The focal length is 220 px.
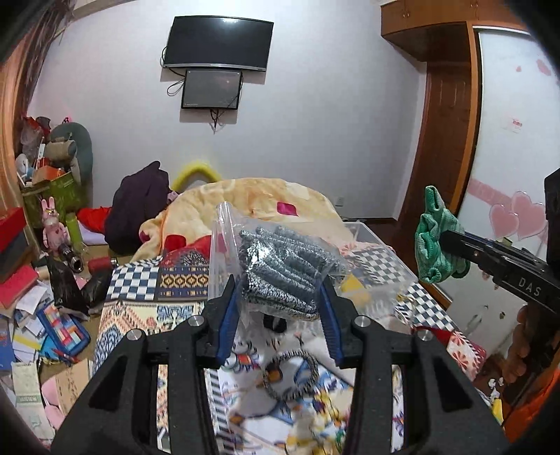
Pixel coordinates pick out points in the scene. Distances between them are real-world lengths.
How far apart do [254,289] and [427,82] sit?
275.4 centimetres

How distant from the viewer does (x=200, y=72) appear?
1.097m

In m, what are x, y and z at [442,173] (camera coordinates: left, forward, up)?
(-1.600, 1.641, 0.524)

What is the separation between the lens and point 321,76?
4.606ft

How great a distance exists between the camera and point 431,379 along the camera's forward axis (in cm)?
4.1

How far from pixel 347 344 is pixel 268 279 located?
5.2 cm

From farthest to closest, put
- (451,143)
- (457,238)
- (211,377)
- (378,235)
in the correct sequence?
(378,235) > (451,143) > (211,377) > (457,238)

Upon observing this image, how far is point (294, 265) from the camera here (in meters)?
0.119

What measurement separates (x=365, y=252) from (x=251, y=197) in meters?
0.581

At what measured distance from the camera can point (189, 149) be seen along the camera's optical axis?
4.567 ft

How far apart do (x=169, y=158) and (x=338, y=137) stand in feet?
4.528

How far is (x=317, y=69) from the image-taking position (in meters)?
1.370

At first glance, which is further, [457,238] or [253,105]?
[253,105]

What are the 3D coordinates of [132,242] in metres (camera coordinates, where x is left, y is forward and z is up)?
(0.551, 0.660, -0.059)

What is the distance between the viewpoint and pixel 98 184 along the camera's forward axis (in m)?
1.214

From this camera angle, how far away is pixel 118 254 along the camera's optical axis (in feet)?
2.246

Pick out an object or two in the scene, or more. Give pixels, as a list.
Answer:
- bed [182, 315]

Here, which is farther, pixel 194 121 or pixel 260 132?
pixel 260 132
